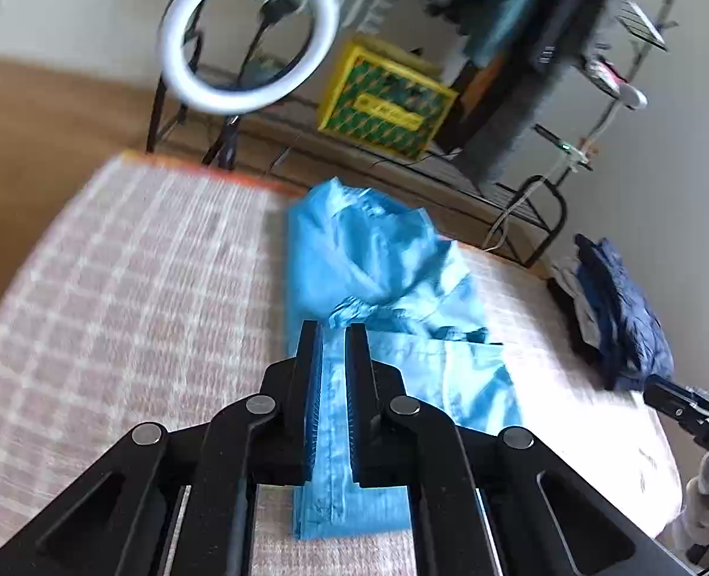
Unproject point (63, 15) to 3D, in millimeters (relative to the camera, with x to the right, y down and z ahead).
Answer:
(-1153, -1031, 788)

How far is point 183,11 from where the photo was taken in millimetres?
281

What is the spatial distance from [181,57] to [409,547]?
571mm

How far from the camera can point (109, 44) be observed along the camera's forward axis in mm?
945

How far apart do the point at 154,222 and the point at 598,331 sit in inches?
29.93

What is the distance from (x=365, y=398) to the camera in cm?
9.3

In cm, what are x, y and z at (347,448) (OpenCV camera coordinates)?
(-0.5, 14.5, 30.8)

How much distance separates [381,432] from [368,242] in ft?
1.495

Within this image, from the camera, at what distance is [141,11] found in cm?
87.7

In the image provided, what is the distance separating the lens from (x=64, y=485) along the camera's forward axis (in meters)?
0.191

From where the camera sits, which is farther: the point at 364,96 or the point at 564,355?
the point at 364,96

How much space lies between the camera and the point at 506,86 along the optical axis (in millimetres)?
866

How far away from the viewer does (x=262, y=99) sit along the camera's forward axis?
0.470 meters

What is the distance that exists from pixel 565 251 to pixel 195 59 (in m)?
1.752

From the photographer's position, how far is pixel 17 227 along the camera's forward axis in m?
0.575

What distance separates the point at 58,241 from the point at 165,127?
31.91 inches

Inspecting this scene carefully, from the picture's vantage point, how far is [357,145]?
1.018 metres

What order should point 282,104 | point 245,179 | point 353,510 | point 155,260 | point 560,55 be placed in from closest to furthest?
point 353,510 → point 155,260 → point 245,179 → point 560,55 → point 282,104

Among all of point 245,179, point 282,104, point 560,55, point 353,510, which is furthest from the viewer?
point 282,104

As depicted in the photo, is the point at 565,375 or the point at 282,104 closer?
the point at 565,375

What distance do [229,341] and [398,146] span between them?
0.865m

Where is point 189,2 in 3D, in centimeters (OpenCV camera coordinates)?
(-17.7, -30.2, 27.6)

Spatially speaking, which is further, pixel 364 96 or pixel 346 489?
pixel 364 96
